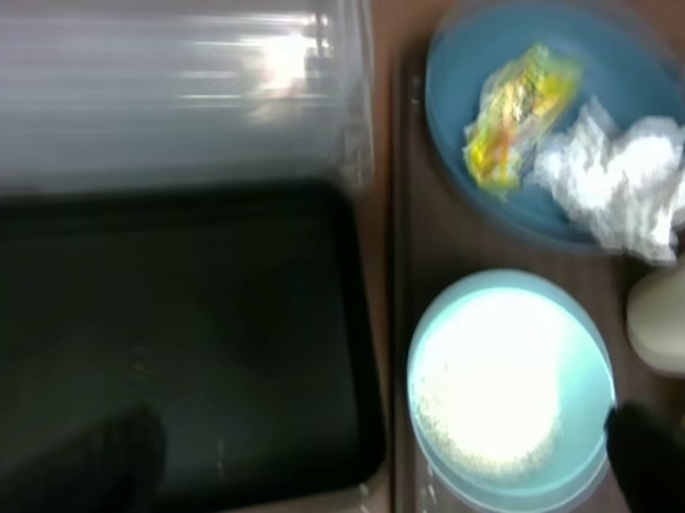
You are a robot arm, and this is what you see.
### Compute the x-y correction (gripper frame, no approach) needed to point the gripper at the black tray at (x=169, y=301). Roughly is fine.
13 cm left and 8 cm down

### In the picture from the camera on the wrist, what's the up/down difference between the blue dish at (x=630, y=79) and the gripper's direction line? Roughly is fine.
4 cm up

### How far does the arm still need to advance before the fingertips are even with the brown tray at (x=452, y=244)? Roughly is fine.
23 cm

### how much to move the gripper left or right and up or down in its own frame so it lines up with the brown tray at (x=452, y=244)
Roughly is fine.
5 cm right and 6 cm down

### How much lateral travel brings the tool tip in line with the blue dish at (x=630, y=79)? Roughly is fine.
19 cm right

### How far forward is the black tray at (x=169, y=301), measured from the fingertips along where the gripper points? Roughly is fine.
18 cm

